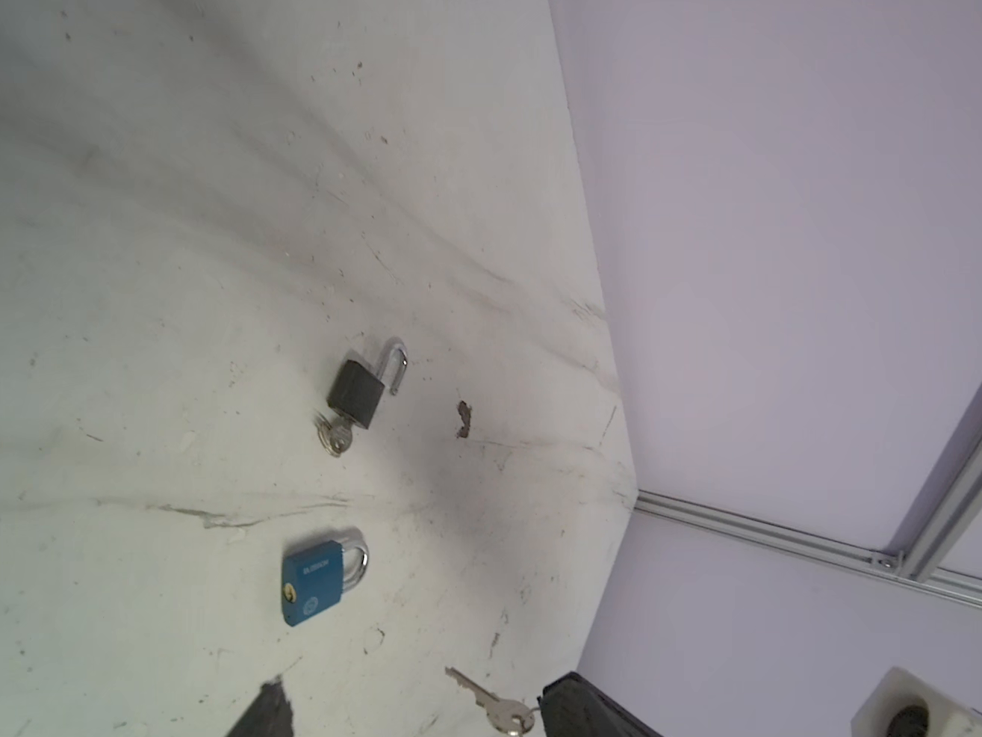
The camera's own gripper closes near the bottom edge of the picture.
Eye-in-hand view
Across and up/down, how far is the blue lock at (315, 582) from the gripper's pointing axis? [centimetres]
Left 6.4 centimetres / down 11.4 centimetres.
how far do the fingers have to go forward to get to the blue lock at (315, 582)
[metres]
~0.160 metres.
